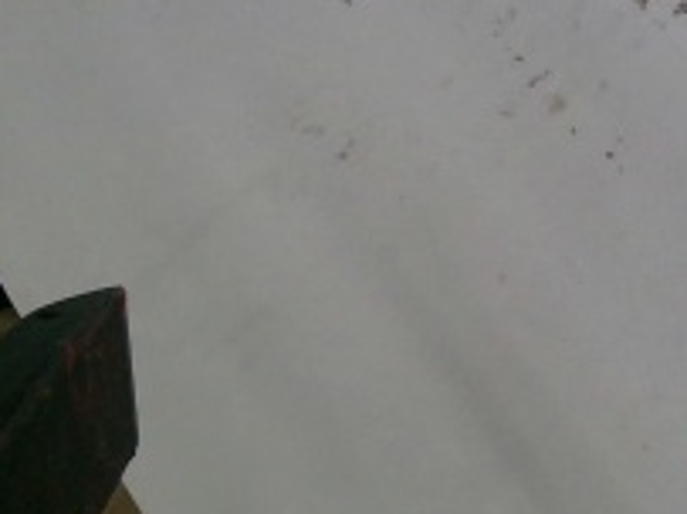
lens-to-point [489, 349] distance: 8.6 in
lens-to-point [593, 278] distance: 8.5 in
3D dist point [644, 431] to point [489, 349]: 2.0 in
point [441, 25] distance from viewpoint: 9.0 in
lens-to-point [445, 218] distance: 8.8 in
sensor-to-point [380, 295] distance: 8.8 in
